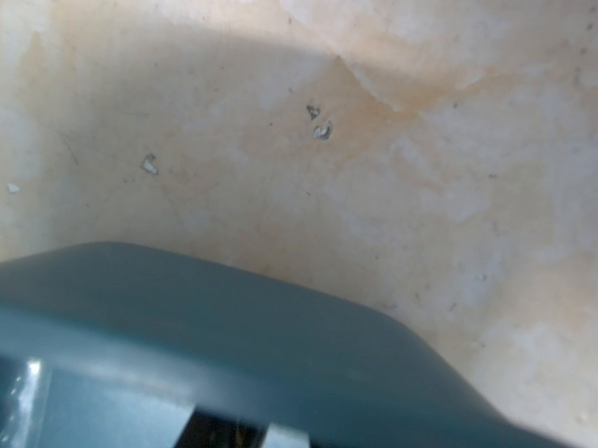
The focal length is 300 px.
Measured from the camera, pixel (266,23) is 3 inches away.
Pixel (471,320) is at a depth of 4 inches.
Relative to the camera, pixel (161,249) sits at a depth of 4 inches.
By my estimate, pixel (464,177) is 4 inches from the camera.
Pixel (221,76) lies at roughly 3 inches from the camera.
The estimated depth of pixel (104,421) from the camera is 4 inches.
